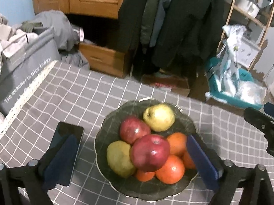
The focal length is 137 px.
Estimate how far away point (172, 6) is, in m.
0.41
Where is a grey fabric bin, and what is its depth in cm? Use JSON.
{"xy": [26, 73], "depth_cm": 34.8}
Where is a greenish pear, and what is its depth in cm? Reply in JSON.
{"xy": [120, 158], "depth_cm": 24.2}
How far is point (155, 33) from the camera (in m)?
0.52
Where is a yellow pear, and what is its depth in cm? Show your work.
Pixel: (159, 117)
Endpoints: (148, 126), (170, 107)
Apparent size = sqrt((170 - 148)^2 + (126 - 107)^2) = 29 px
Real size ≈ 6.6 cm
Depth = focal length * real size / apparent size = 137 * 6.6 / 29 = 31.2 cm
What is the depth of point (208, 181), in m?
0.06
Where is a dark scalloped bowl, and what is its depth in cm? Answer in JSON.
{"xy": [184, 125], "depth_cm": 32.8}
